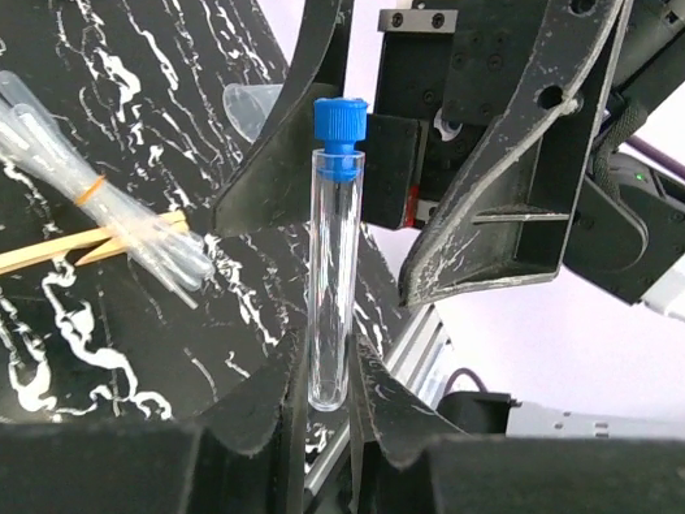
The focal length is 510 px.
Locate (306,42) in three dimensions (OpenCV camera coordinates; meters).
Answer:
(-0.016, -0.092, 0.221)

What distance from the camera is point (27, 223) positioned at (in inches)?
11.52

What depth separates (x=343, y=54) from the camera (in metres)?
0.221

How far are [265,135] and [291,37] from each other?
0.490m

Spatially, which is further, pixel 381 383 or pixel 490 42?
pixel 490 42

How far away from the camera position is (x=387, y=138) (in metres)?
0.222

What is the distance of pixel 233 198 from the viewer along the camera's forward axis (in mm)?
189

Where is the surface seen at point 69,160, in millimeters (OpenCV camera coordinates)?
(-156, -55, 289)

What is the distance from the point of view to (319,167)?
4.90 inches

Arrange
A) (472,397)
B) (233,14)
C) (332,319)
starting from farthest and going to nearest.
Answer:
(233,14)
(472,397)
(332,319)

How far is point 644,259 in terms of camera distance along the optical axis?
0.263 meters

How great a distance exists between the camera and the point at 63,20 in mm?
362

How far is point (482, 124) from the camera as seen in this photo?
19.8 cm

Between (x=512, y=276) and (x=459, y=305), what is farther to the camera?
(x=459, y=305)

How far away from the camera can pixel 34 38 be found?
0.337 meters

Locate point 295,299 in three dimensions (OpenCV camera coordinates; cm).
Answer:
(-4.4, 4.1, 47.5)

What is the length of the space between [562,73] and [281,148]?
0.103 metres

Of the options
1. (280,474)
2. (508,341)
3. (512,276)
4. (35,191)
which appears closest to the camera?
(280,474)

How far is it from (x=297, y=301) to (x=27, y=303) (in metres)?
0.240

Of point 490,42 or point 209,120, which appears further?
point 209,120

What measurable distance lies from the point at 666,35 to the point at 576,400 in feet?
1.926

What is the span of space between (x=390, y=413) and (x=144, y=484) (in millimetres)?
61

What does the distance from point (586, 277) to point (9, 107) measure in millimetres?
327
